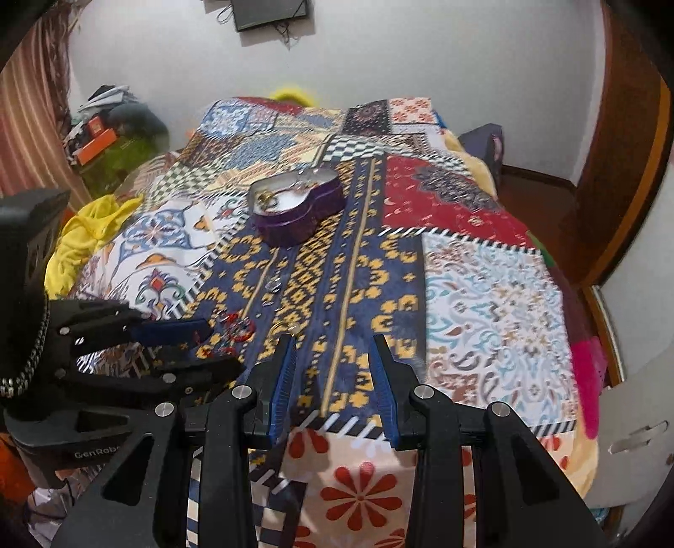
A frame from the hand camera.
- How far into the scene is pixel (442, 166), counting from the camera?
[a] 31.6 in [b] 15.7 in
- [b]
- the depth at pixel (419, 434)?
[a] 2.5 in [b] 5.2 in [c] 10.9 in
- [a]
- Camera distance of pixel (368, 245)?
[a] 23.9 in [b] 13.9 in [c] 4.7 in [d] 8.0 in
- [d]
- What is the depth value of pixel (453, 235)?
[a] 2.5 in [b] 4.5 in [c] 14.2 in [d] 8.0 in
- [d]
